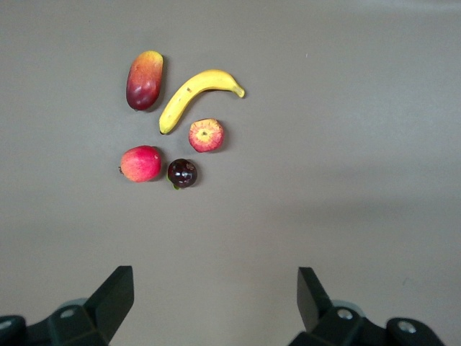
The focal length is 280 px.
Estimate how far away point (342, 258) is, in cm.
60.6
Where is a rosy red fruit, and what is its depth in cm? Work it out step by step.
Position in the image: (142, 163)
Edge pixels: (120, 163), (161, 163)
Size in pixels = 161 - 120 = 41 px
Real size ≈ 7.9 cm
Distance from the camera = focal length * real size / size in pixels = 280 * 7.9 / 41 = 54.0 cm
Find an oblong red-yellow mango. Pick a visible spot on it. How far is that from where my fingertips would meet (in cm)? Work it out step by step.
Where the fingertips would meet: at (215, 281), depth ≈ 16.4 cm
Oblong red-yellow mango: at (145, 80), depth ≈ 54.3 cm
Forward = object depth - fingertip depth = 54.3 - 16.4 = 37.9 cm
Right of the fingertips ≈ -16.1 cm
Down from the fingertips ≈ -24.9 cm
Distance = sqrt(forward^2 + right^2 + down^2) = sqrt(37.9^2 + (-16.1)^2 + (-24.9)^2) = 48.1 cm
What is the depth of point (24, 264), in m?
0.655
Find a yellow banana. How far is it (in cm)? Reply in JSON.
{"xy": [194, 92], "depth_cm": 55.9}
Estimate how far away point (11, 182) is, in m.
0.637
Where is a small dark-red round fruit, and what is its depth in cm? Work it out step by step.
Position in the image: (181, 174)
Edge pixels: (167, 173), (197, 173)
Size in pixels = 197 - 167 = 30 px
Real size ≈ 5.9 cm
Distance from the camera = focal length * real size / size in pixels = 280 * 5.9 / 30 = 55.1 cm
